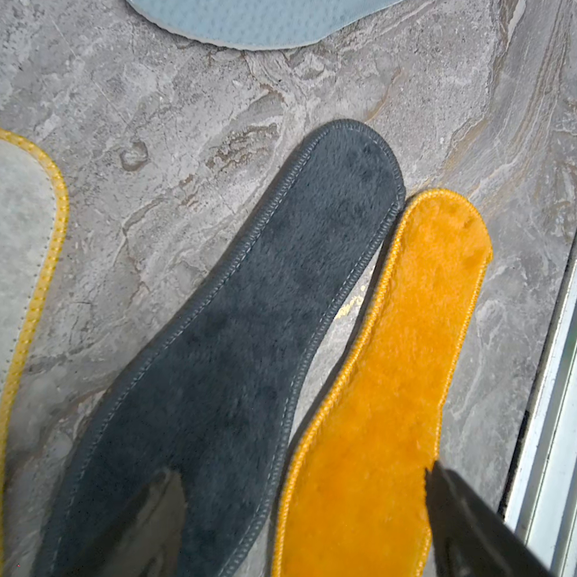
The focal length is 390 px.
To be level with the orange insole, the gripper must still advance five centimetres.
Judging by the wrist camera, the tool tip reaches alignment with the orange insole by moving down.
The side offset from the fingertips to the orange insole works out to two centimetres to the right.
